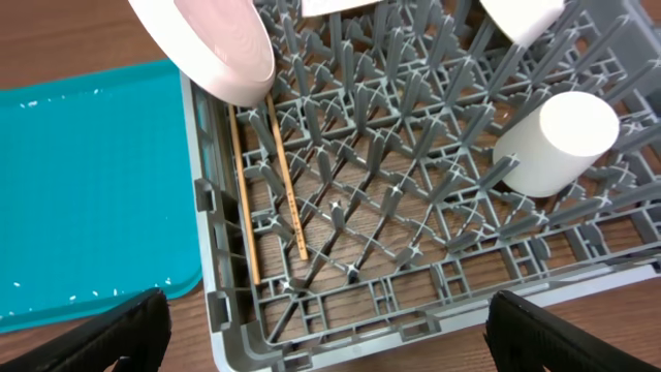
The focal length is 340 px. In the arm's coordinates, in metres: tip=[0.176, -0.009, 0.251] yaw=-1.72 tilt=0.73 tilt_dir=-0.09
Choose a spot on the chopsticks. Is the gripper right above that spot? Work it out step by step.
Chopsticks: pixel (286, 179)
Spot straight below the gripper: (341, 293)
Error right in the picture ≈ -0.059 m
Error up in the picture ≈ 0.116 m
Picture right, in the arm's axes = (cos(yaw), sin(yaw)) = (cos(-1.72), sin(-1.72)) = (-0.149, -0.989)
Picture up, in the arm's axes = (-sin(yaw), cos(yaw)) = (0.989, -0.149)
Move = error right · picture right + error up · picture up = -0.059 · (-0.149, -0.989) + 0.116 · (0.989, -0.149) = (0.124, 0.041) m
Goal = tip + move = (0.176, -0.009) + (0.124, 0.041) = (0.300, 0.032) m
Distance to move = √(0.124² + 0.041²) = 0.131 m
Lined up (within 0.02 m)? 0.131 ≥ 0.02, so no
